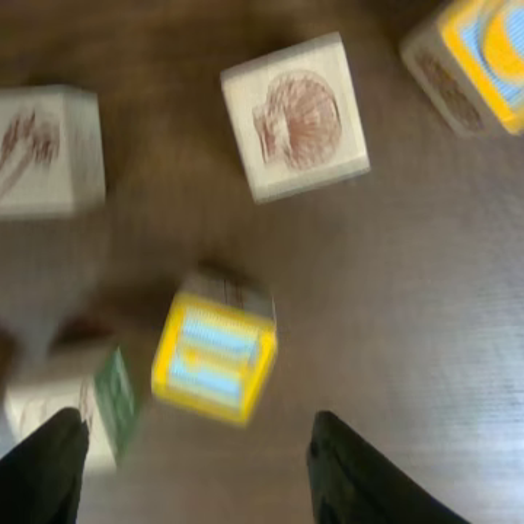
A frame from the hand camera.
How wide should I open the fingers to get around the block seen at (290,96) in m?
The true width of the block seen at (290,96) is 0.029m.
